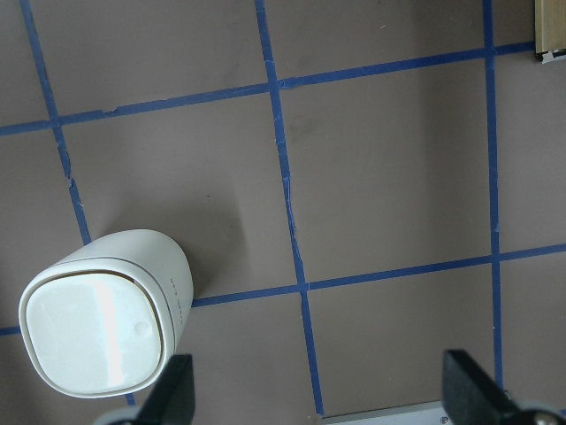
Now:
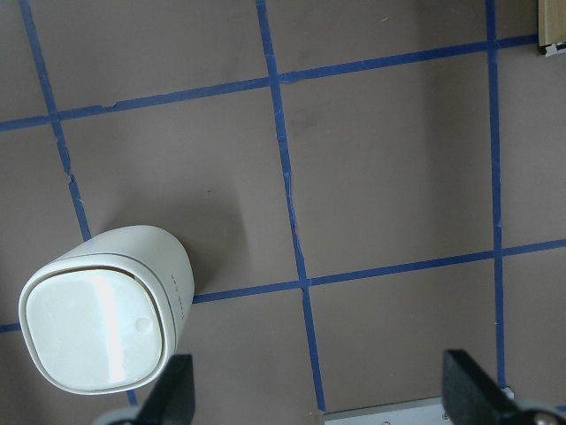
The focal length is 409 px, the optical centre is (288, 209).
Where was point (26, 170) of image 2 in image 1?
[27, 174]
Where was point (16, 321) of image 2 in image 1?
[16, 325]
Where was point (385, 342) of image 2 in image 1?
[383, 346]
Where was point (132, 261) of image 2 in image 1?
[132, 265]
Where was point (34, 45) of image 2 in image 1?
[35, 50]
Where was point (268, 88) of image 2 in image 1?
[267, 93]
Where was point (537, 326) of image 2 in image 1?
[534, 330]
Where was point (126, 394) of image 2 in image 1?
[124, 397]
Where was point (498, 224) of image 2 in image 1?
[495, 229]
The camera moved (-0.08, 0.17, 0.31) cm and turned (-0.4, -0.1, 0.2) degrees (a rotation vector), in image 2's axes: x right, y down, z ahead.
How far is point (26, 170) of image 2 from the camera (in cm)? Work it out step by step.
Same point in image 1: (27, 174)
Lens distortion: small
With the camera's turn undone = (27, 174) rotated by (0.4, 0.1, -0.2) degrees = (28, 172)
Disparity in x = 28 - 26 = 2 px, too small to triangulate
Estimated depth ≈ 45.6 cm
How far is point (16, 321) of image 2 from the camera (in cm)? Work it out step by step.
Same point in image 1: (16, 325)
Lens distortion: small
With the camera's turn undone = (16, 325) rotated by (0.4, 0.1, -0.2) degrees = (18, 323)
Disparity in x = 18 - 16 = 2 px, too small to triangulate
Estimated depth ≈ 50.5 cm
